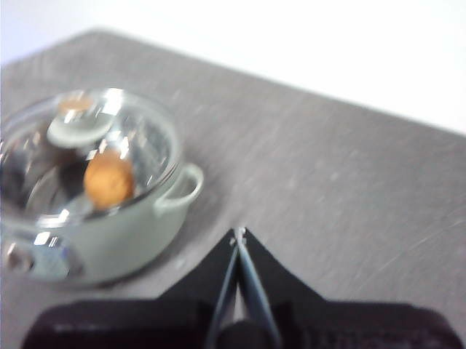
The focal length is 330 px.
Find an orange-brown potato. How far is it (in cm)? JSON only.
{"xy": [109, 181], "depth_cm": 41.5}
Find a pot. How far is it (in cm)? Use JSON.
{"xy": [65, 235], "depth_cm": 34.1}
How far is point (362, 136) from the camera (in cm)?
69.3
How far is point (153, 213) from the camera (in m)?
0.38
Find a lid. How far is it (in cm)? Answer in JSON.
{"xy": [84, 153], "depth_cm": 50.4}
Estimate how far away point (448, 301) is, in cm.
43.4
